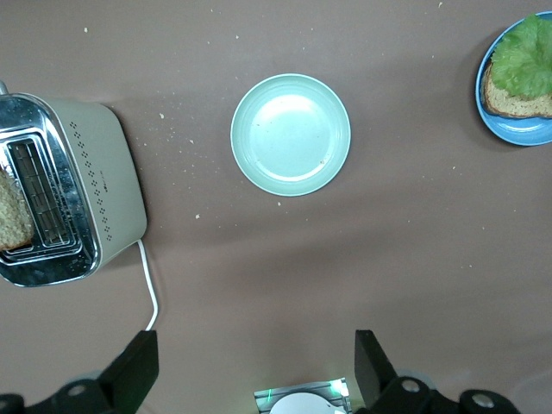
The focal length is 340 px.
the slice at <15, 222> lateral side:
left
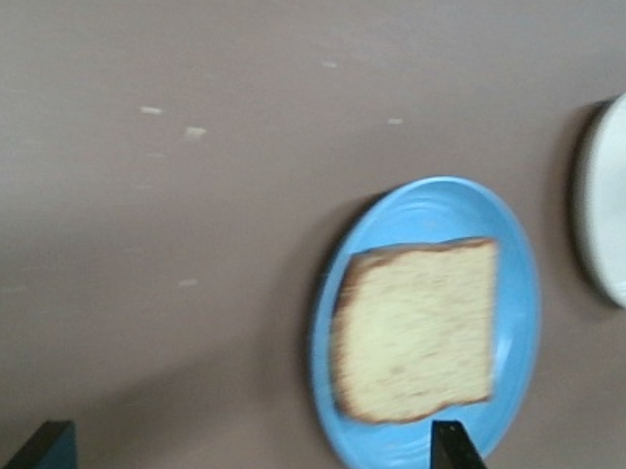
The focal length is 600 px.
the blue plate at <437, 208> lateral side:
right
